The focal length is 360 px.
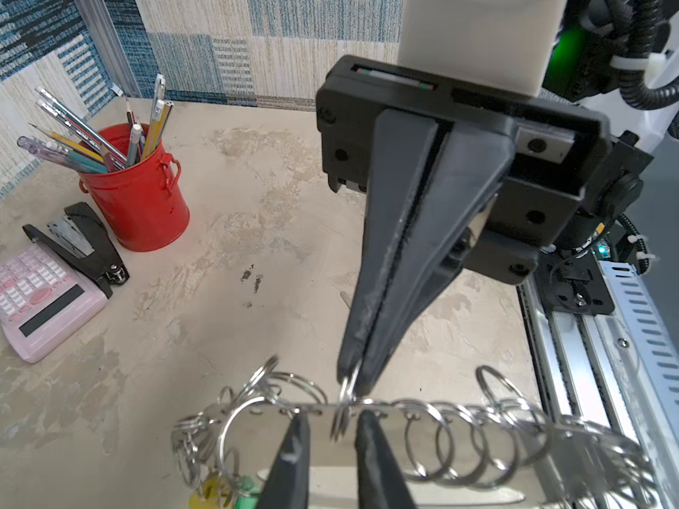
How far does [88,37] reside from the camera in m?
0.63

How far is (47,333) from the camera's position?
35.4 centimetres

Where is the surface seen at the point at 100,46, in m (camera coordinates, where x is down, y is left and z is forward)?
(-0.377, 0.464, 0.648)

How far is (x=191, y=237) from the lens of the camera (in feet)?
1.49

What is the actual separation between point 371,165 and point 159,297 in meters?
0.36

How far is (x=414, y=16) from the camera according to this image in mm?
112

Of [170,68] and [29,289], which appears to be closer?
[29,289]

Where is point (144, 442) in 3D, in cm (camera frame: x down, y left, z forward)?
(14.9, 16.7, 31.5)

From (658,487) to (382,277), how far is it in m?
0.35

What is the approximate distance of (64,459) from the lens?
30.7 cm

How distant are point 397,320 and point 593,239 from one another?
426 mm

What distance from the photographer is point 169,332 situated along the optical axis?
0.38 meters

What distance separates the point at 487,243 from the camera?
0.15 meters

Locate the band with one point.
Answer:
(427, 437)

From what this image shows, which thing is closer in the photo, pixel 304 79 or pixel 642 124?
pixel 642 124

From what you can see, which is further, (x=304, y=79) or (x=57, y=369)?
(x=304, y=79)

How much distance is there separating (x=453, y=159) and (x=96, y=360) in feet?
1.29

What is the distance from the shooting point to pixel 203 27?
2.032 ft
